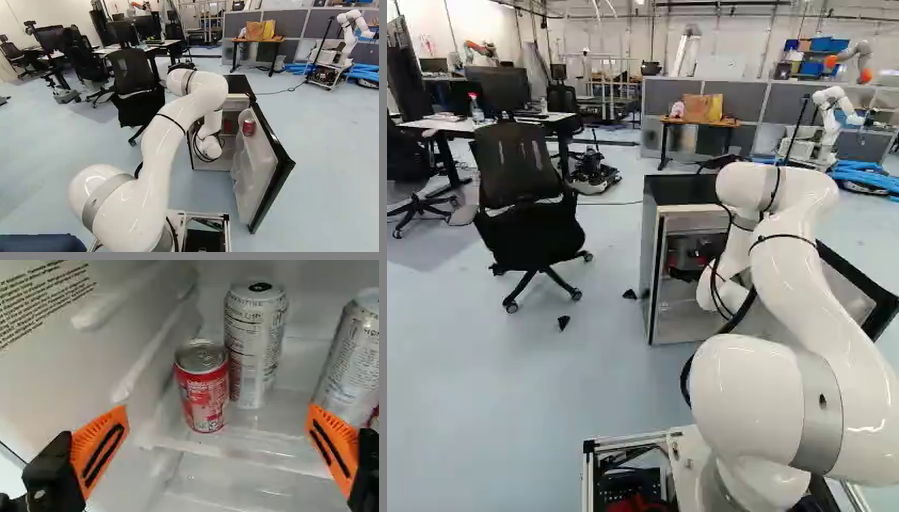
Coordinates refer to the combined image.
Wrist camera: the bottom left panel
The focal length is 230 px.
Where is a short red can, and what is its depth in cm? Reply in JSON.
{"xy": [203, 393], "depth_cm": 23.3}
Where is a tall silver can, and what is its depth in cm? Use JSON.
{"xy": [255, 347], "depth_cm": 23.6}
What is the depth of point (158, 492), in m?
0.368
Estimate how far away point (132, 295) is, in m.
0.229
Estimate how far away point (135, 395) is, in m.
0.259
